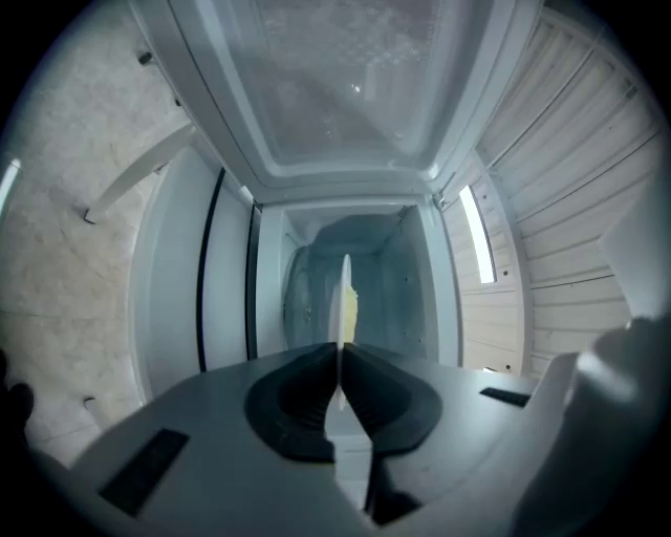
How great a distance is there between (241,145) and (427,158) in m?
0.16

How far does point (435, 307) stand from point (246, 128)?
0.792 ft

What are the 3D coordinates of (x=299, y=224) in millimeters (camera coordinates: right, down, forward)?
(-53, -58, 220)

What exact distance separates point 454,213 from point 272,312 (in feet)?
9.55

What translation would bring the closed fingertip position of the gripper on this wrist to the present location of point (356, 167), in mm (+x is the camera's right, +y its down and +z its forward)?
(12, -146, 25)

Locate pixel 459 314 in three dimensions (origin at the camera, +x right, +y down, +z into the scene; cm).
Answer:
(13.6, 5.4, 14.4)

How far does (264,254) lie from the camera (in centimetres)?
17.3

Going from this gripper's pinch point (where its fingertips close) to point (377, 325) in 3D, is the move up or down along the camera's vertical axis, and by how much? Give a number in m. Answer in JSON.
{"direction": "down", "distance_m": 0.101}

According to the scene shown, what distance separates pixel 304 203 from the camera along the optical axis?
17.9 centimetres

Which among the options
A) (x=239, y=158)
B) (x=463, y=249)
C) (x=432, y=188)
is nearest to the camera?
(x=239, y=158)

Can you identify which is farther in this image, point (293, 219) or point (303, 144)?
point (293, 219)

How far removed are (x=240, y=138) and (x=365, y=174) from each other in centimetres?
11.5

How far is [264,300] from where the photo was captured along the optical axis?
0.16m

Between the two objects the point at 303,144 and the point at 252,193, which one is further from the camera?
the point at 252,193

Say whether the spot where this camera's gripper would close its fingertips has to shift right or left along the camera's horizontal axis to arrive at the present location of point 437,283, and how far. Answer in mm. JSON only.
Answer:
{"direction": "right", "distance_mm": 106}

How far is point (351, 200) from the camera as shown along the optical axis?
0.18 m

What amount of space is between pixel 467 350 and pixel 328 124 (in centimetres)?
305.8

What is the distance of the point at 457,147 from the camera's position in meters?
0.10

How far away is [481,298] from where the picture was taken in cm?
166.7

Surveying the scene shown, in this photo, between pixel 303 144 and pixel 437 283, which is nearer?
pixel 303 144

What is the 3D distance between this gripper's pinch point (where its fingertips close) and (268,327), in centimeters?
8.9

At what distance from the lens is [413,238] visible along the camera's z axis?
0.652ft

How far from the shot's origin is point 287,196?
0.17 metres

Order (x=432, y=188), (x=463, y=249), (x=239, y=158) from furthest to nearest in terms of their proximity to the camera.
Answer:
(x=463, y=249) → (x=432, y=188) → (x=239, y=158)

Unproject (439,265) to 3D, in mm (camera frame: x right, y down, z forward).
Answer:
(119, 1, 163)

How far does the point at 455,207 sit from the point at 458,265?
3.076ft

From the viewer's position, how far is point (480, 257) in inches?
53.41
